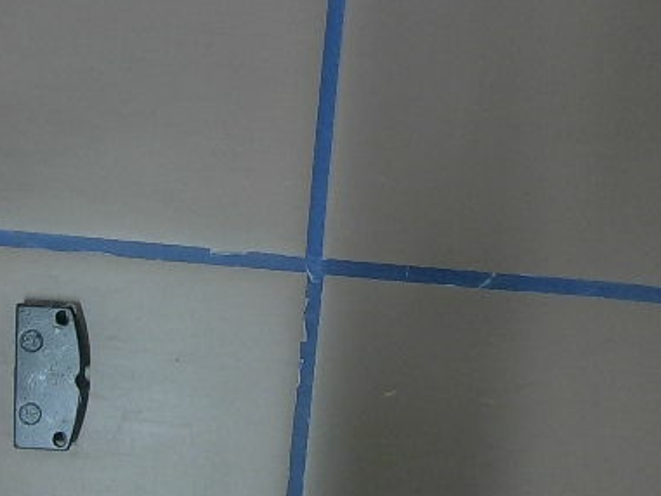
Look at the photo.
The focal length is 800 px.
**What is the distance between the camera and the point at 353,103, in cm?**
48.1 centimetres

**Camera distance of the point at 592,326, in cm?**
48.9 centimetres

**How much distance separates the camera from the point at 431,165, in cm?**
48.3 centimetres

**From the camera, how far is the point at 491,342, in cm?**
48.7 centimetres

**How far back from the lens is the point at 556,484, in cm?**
49.1 centimetres

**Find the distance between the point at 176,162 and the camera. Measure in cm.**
47.8 centimetres

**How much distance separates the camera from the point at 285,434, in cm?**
48.5 centimetres

